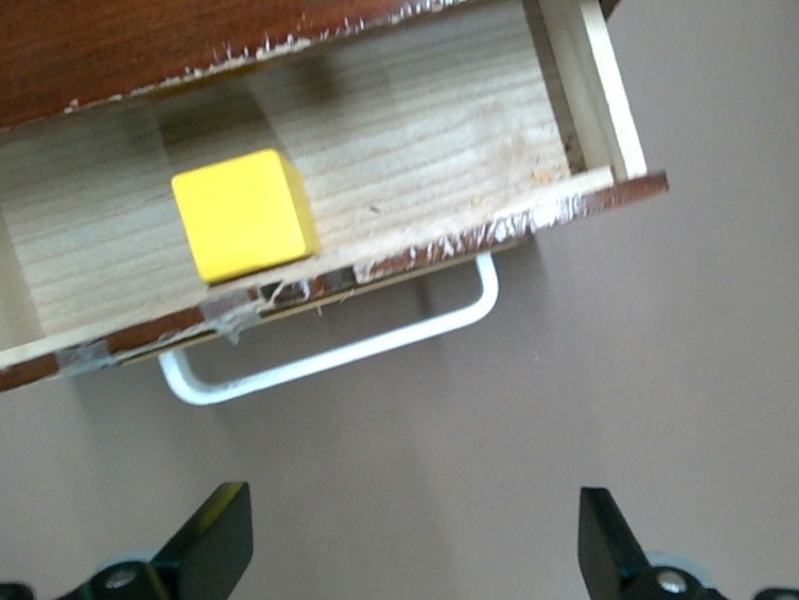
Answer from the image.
What's the depth of the block at 247,214 in this frame (millimetres)? 254 millimeters
if the hand moves 110 millimeters straight ahead, does it still fall short of the tray at 426,138 yes
Check whether the end effector's approach axis comes within 50 millimeters of the block at 247,214. no
